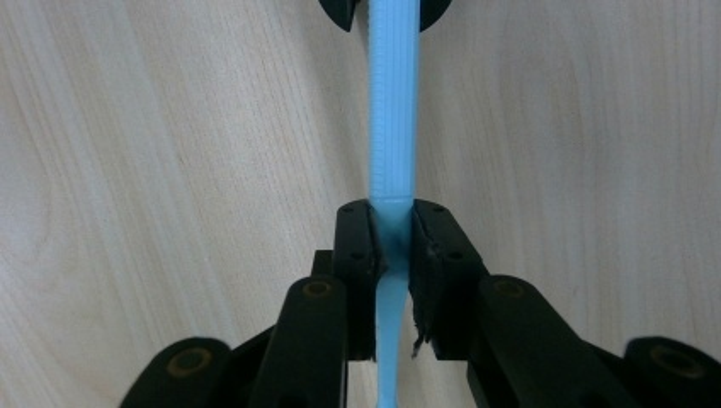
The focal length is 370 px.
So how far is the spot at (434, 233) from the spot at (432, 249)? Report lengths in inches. Approximately 0.2 in.
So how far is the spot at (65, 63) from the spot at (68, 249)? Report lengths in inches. Approximately 2.7 in.
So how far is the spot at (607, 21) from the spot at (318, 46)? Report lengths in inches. Approximately 3.9 in.
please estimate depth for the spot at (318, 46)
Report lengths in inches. Approximately 5.0 in.
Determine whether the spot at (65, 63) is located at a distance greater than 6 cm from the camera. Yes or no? Yes.
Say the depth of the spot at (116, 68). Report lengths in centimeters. Approximately 12.7 cm.
